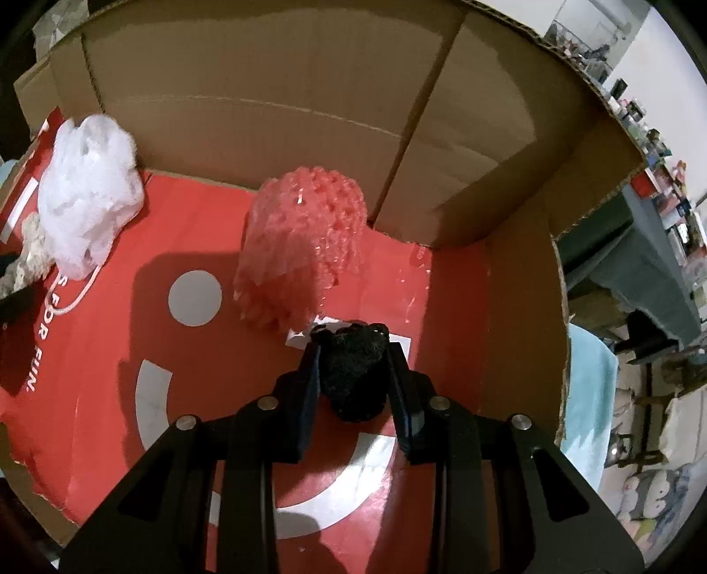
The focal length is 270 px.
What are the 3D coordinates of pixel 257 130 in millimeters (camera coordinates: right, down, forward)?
(-47, -77, 117)

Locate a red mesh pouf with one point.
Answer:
(301, 247)

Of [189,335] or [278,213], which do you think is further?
[189,335]

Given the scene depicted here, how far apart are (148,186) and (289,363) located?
0.161m

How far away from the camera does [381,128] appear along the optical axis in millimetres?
105

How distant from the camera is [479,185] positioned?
0.382 feet

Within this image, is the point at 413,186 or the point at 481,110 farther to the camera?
the point at 413,186

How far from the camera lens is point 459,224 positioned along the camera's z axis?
14.4 centimetres

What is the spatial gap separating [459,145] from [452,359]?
0.105m

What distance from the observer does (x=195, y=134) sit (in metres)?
0.122

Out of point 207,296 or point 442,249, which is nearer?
point 207,296

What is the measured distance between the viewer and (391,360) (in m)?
0.101

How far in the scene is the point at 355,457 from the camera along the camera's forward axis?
0.115m

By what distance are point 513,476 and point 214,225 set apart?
0.589 ft

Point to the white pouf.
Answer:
(86, 190)

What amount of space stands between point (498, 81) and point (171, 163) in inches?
7.63

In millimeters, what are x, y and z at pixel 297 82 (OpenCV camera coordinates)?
(-23, -84, 91)

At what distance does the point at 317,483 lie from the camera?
0.106 meters

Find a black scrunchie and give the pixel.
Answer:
(354, 375)

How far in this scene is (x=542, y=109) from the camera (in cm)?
7.1
